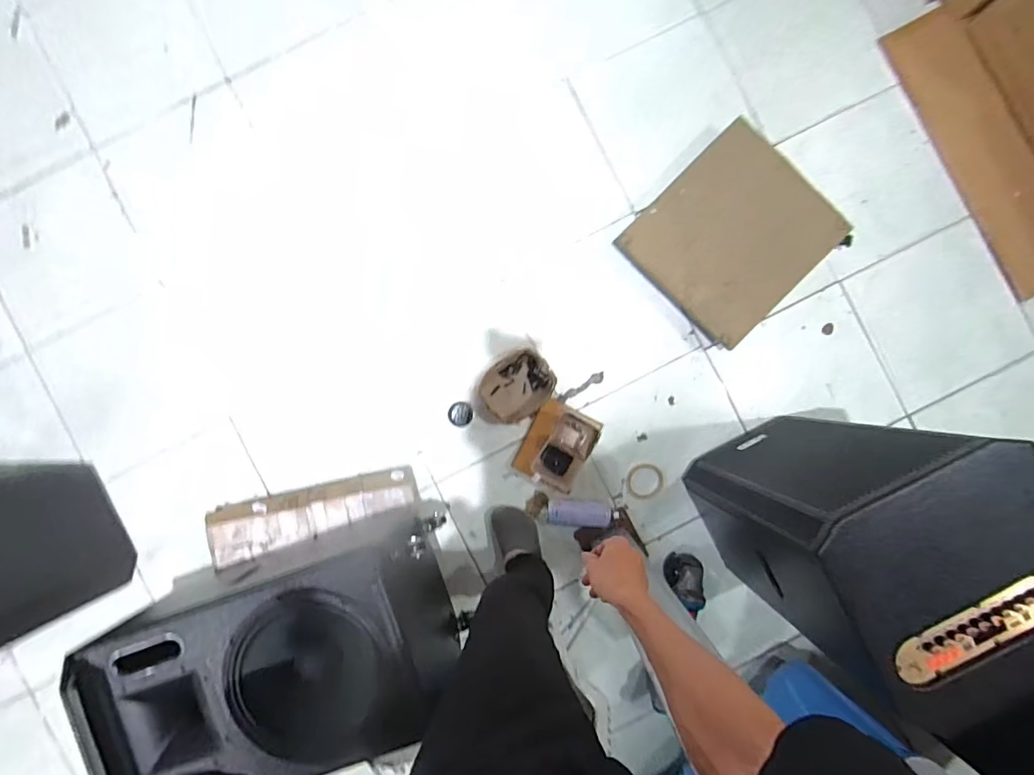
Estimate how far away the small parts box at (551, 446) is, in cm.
127.0
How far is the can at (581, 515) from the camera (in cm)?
128.0
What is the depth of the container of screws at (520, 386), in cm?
128.9
